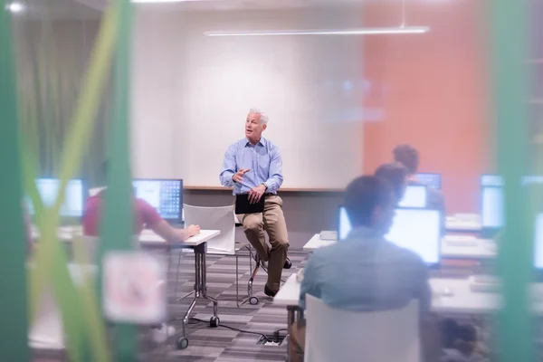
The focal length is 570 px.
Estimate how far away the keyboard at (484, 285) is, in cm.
162.5
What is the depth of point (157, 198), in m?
2.002
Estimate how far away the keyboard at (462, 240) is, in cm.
170.9
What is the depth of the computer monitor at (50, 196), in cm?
204.7
